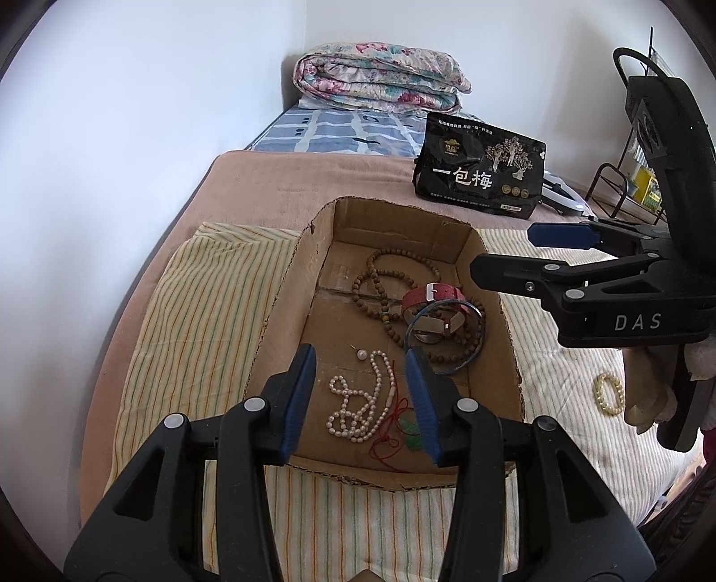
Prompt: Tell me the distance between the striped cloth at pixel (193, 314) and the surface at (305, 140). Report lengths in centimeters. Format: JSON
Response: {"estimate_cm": 58.3}

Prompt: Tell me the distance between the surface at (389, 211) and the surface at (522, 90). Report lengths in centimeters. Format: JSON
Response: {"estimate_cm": 175.9}

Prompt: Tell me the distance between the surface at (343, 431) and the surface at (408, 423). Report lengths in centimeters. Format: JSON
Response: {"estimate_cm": 5.0}

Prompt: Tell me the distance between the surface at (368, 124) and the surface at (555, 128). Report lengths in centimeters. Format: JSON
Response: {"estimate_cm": 156.0}

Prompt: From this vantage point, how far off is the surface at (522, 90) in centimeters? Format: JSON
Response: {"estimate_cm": 119.4}

